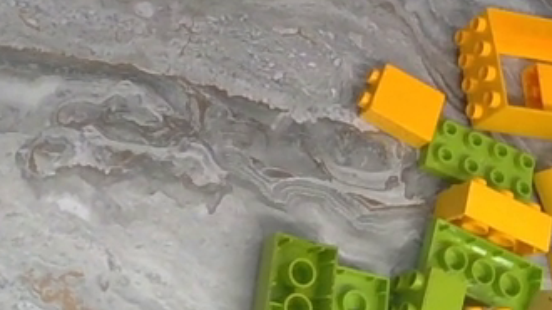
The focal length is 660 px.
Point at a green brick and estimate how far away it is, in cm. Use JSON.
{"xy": [459, 155], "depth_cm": 36.1}
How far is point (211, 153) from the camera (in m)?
0.341
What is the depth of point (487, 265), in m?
0.338
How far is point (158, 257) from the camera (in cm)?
31.5
